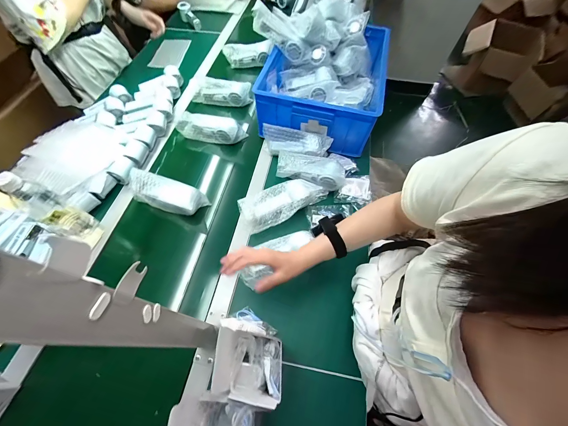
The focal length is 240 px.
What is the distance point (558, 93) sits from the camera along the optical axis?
1.533 meters

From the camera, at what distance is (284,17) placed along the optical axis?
0.747m

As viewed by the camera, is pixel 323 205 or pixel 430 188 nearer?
pixel 430 188

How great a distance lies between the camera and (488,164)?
0.659ft

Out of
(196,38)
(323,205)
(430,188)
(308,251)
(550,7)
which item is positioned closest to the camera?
(430,188)

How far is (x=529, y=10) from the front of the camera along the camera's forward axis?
5.498 feet

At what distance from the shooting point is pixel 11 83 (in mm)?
854

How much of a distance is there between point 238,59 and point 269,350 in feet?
3.321

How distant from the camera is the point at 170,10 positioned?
118.5 centimetres

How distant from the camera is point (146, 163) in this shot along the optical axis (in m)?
0.700

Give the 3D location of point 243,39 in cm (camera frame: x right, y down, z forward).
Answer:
(-21.1, -90.6, 124.8)

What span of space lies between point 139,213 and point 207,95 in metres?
0.457

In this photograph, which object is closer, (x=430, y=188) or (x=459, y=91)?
(x=430, y=188)

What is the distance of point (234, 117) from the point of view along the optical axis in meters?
0.892

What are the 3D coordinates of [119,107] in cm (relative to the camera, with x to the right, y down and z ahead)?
(-53.9, -34.9, 78.6)

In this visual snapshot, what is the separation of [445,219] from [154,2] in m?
1.565

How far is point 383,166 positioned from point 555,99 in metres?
1.393

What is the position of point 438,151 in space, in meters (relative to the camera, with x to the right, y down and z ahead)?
(1.168, -0.465, 1.804)

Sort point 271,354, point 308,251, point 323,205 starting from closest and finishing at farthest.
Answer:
point 271,354, point 308,251, point 323,205

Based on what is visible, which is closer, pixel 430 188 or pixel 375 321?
pixel 430 188

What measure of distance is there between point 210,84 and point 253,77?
0.266m

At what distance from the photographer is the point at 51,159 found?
62.3cm

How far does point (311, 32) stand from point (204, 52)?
2.451 ft
